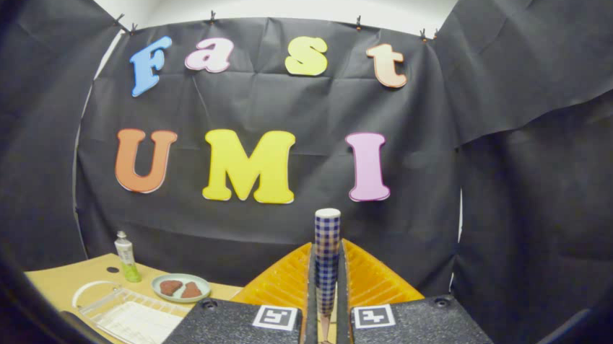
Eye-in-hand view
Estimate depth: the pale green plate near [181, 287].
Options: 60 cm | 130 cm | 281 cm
60 cm
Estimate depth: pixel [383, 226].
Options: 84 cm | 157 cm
84 cm
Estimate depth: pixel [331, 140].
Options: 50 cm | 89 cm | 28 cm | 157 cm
89 cm
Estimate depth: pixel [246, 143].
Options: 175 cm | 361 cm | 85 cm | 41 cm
85 cm
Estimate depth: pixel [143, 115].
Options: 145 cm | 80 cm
80 cm
